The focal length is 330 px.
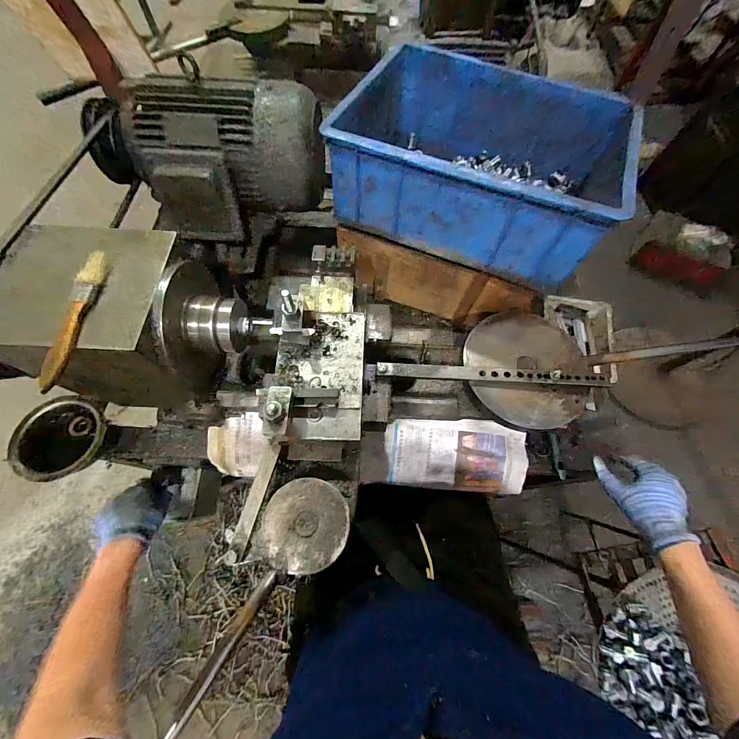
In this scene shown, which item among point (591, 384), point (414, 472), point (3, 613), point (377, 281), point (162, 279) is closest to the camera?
point (162, 279)

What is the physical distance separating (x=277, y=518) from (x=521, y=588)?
115.6cm

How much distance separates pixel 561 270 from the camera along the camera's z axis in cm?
46.5

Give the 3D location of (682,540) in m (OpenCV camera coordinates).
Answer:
(0.375, 0.206, 0.395)

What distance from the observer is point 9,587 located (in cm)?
107.8

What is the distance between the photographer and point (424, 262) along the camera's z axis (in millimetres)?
570

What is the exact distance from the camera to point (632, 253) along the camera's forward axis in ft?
6.352

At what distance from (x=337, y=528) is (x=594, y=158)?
0.723 metres

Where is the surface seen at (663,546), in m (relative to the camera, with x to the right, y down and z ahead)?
(0.360, 0.216, 0.403)

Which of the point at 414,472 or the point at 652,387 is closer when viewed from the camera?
the point at 414,472

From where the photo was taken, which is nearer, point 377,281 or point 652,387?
point 377,281

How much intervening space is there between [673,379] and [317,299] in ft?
5.348

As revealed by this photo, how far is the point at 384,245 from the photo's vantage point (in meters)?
0.566

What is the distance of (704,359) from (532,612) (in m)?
1.251

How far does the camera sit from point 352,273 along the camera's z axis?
21.14 inches

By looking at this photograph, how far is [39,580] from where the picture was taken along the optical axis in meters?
1.113

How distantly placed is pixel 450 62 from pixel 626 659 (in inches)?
38.64

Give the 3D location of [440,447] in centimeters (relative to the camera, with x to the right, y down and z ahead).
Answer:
(12.0, 13.2, 55.6)

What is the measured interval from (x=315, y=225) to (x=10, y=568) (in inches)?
58.88

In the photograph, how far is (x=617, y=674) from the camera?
0.498 m

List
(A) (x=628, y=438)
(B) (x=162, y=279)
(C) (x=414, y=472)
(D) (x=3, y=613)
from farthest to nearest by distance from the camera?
(A) (x=628, y=438), (D) (x=3, y=613), (C) (x=414, y=472), (B) (x=162, y=279)

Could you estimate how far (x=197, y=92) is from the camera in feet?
1.650

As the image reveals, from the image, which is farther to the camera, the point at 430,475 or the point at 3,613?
the point at 3,613
